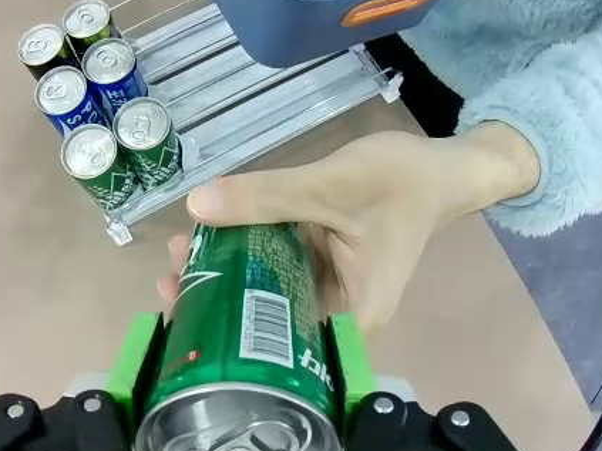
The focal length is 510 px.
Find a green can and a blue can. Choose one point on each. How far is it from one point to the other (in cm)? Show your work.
Green can: at (94, 161), depth ≈ 43.9 cm
Blue can: at (66, 100), depth ≈ 45.5 cm
Offset across the image ≈ 6.8 cm
Depth offset = 45.5 − 43.9 = 1.6 cm
Distance = √(offset across the image² + depth offset²) = √(6.8² + 1.6²) = 7.0 cm
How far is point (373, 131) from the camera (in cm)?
58.9
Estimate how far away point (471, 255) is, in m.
0.545
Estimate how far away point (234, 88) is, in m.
0.605
